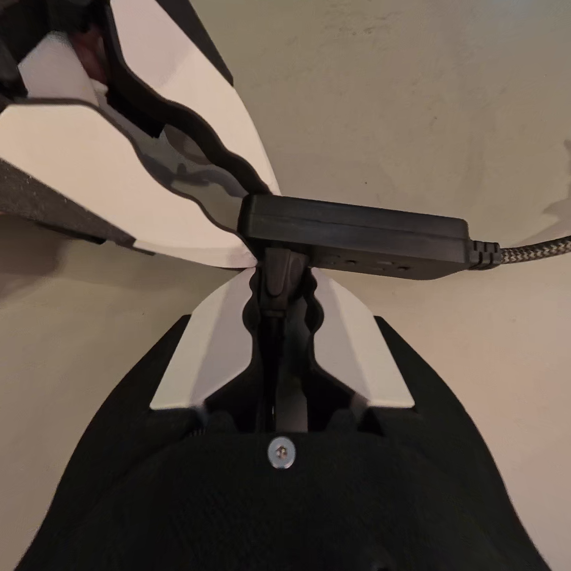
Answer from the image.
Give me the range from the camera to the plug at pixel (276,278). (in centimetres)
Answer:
11.6 cm
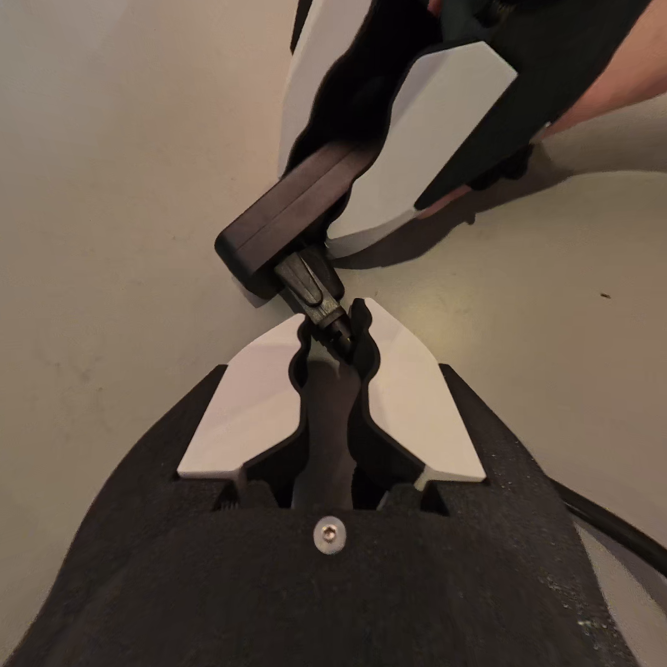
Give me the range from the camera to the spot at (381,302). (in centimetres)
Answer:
14.8 cm
